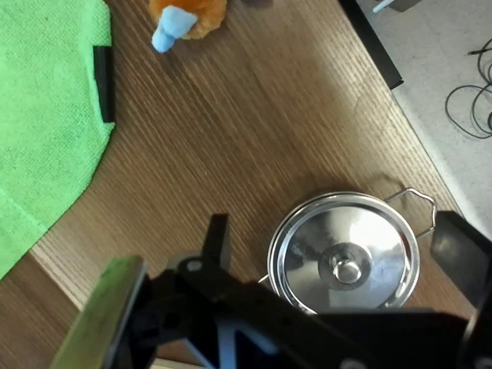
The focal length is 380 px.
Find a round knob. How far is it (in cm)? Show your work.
Location: (345, 269)
Edge pixels: (333, 271), (360, 271)
Apparent size = 360 - 333 = 27 px
Physical size ~ 1.8 cm
Depth = focal length * physical size / apparent size = 380 * 1.8 / 27 = 25.3 cm
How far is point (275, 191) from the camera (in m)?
0.275
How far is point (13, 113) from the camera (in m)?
0.260
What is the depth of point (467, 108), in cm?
97.1
